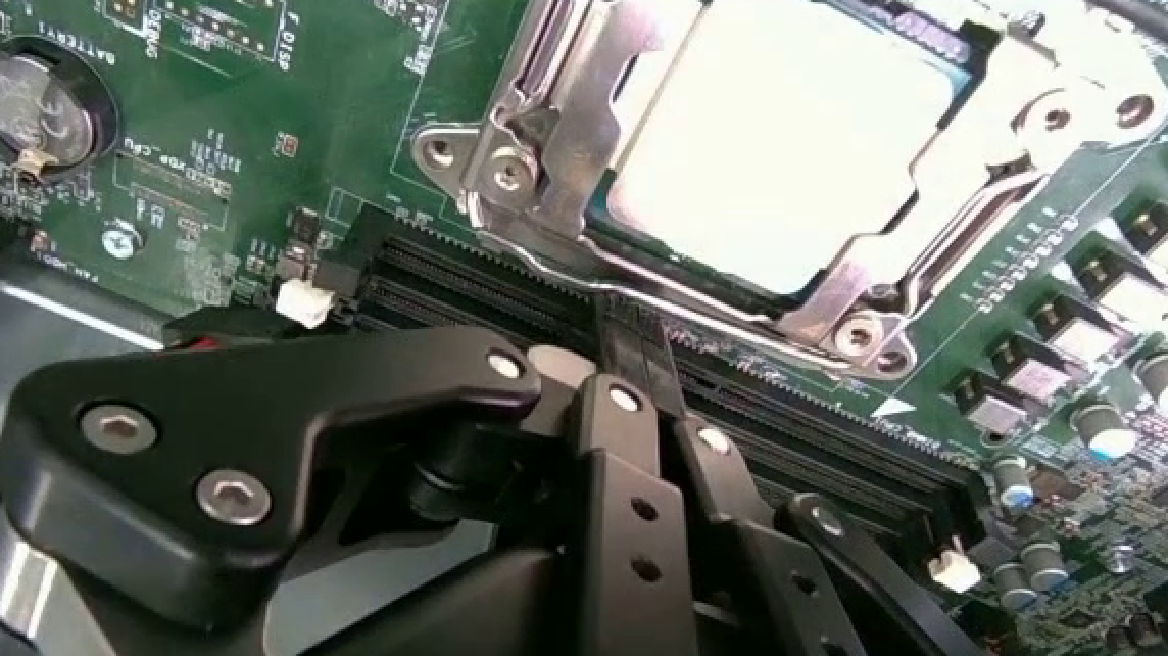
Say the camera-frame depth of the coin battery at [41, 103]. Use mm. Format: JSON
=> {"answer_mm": 136}
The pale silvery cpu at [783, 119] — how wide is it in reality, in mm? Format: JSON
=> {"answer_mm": 44}
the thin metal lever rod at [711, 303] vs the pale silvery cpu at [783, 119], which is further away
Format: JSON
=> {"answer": "thin metal lever rod"}
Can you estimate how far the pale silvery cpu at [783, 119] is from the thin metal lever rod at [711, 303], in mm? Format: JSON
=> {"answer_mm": 36}
